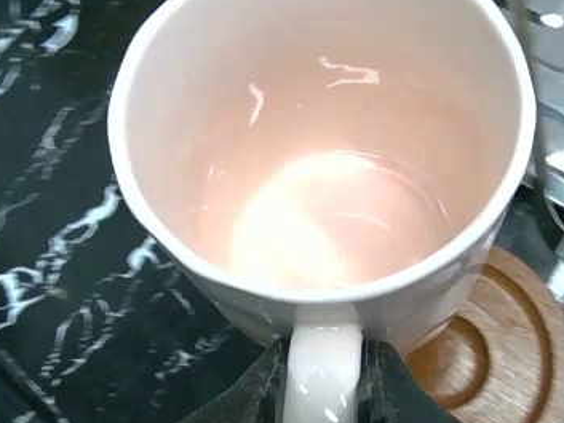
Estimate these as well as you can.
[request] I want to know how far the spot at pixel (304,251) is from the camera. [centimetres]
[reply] 20.2
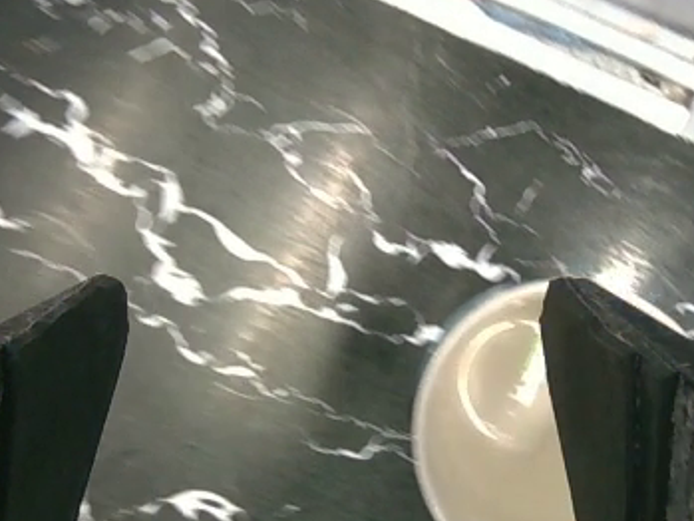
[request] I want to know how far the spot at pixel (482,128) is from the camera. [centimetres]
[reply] 31.0
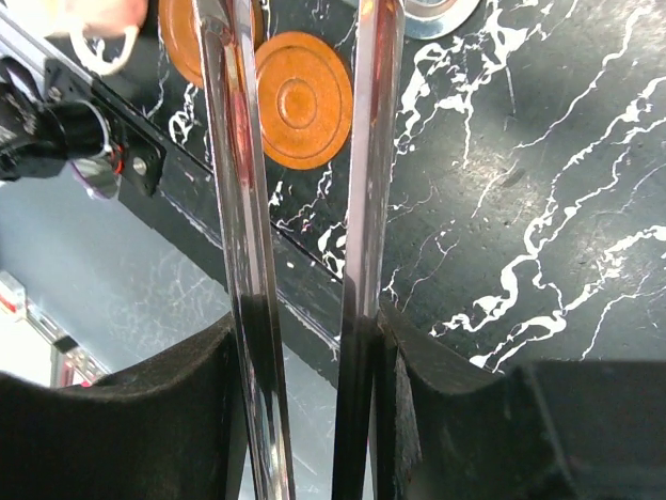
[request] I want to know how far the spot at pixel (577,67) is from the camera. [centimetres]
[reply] 26.0
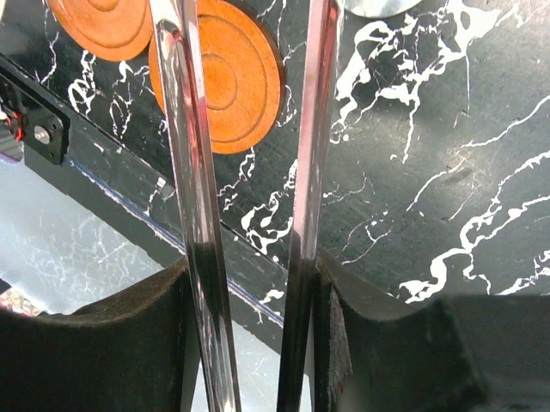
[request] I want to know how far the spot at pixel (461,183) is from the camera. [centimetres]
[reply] 22.6
